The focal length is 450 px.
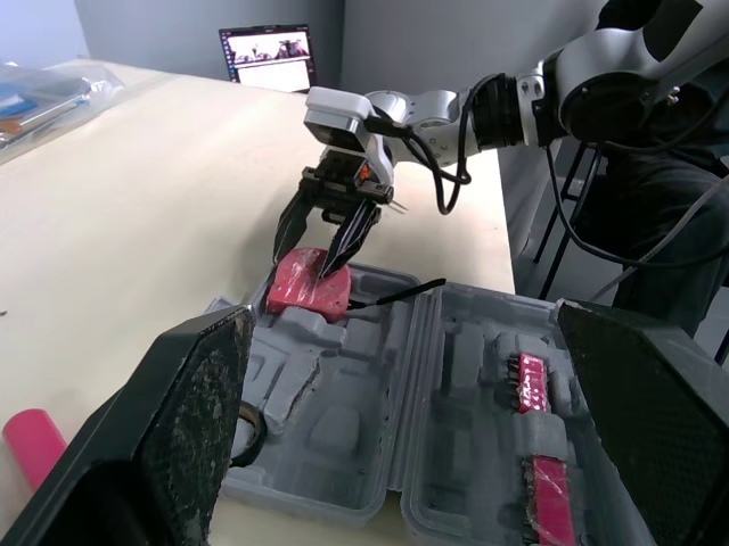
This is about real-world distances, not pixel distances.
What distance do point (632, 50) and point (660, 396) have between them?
32.3 cm

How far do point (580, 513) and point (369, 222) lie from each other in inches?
9.07

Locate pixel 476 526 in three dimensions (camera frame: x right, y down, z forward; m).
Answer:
(0.050, 0.124, 0.215)

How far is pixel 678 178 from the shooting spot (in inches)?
37.01

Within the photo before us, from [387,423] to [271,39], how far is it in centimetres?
107.9

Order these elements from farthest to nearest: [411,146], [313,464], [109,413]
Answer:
[411,146] > [313,464] > [109,413]

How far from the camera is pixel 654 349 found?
70 mm

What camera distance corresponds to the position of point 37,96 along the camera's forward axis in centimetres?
58.0

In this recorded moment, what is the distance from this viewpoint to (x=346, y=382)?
0.917 feet

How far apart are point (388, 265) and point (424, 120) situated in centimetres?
12.5

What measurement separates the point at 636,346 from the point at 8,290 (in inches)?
15.79

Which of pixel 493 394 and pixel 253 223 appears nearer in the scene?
pixel 493 394

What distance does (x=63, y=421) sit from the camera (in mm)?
245

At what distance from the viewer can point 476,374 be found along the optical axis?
0.29 meters

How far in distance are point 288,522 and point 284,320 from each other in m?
0.13

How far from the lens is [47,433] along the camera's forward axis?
8.95 inches

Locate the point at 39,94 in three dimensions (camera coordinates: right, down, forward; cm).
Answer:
(-43.5, -22.6, 58.3)

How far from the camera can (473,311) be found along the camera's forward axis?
1.128 ft

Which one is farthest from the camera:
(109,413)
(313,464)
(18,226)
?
(18,226)

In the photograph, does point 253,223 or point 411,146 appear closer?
point 411,146

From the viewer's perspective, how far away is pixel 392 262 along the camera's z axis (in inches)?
15.70

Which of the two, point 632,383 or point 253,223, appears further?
point 253,223

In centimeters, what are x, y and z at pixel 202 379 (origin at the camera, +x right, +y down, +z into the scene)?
(-2.7, 1.8, 7.2)
